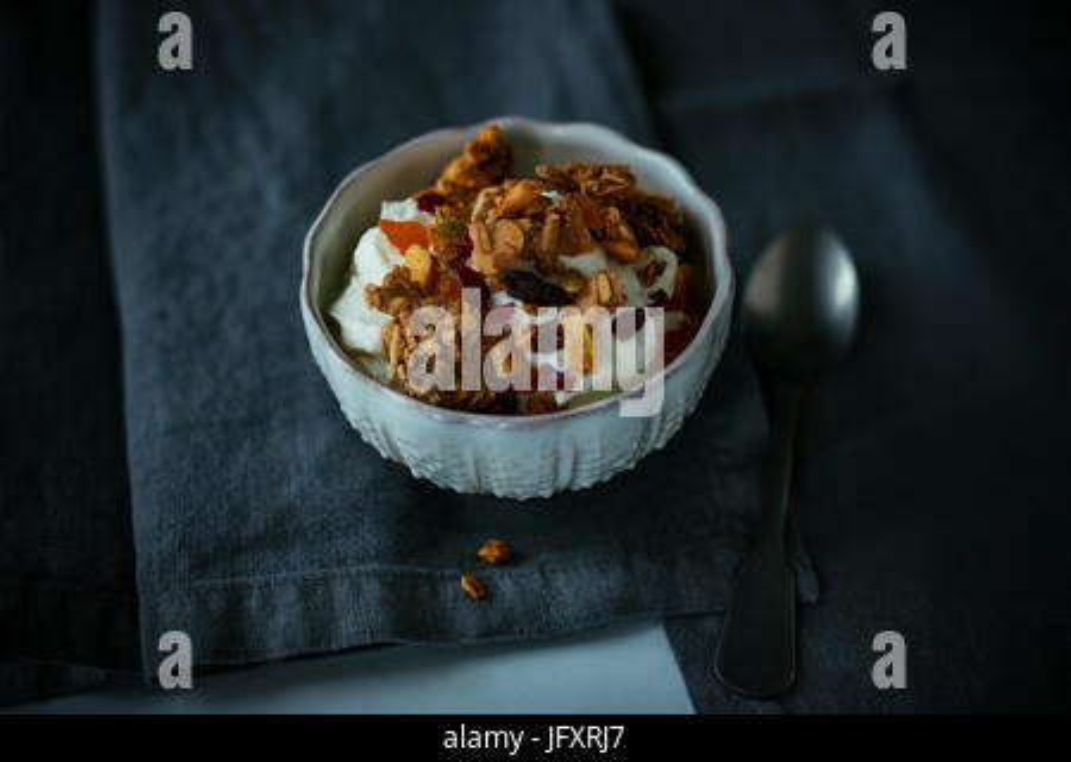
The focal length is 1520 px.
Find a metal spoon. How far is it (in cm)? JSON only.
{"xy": [786, 363], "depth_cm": 47.1}
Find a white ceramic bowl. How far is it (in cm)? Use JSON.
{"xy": [510, 436], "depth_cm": 39.4}
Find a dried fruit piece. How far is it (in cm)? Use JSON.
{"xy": [534, 289], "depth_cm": 39.9}
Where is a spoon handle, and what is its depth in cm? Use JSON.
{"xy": [765, 575], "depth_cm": 42.3}
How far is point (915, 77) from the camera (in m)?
0.557
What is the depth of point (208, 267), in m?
0.486
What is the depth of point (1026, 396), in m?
0.473
